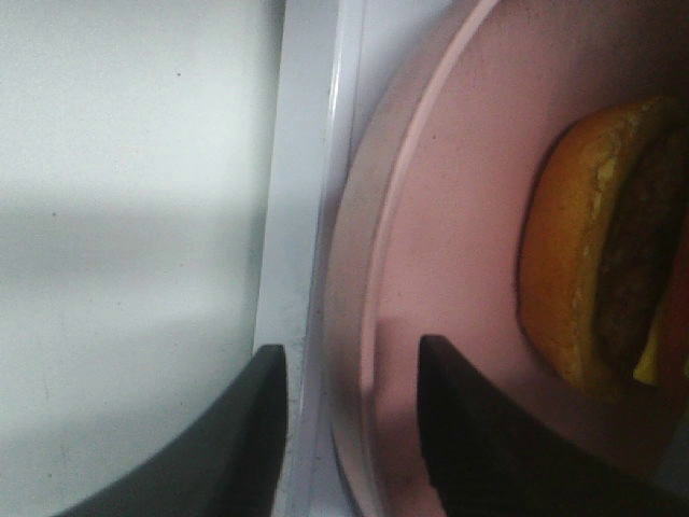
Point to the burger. 581,248
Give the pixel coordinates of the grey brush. I don't see the grey brush anywhere in the frame.
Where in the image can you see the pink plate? 452,162
